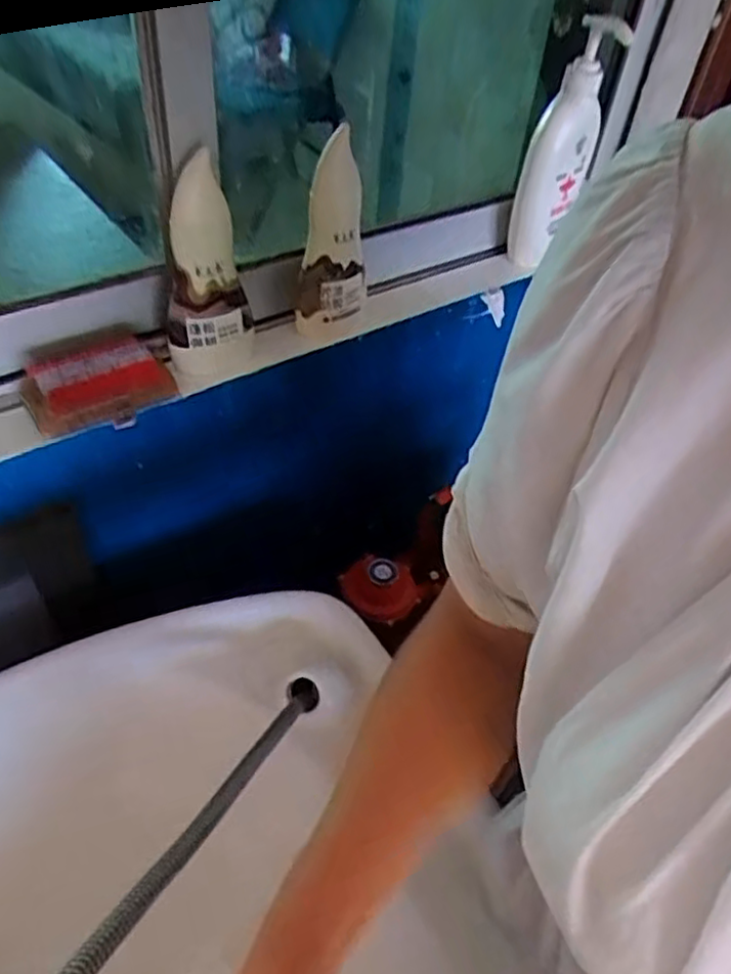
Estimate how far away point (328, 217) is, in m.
0.600
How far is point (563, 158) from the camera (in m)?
0.703
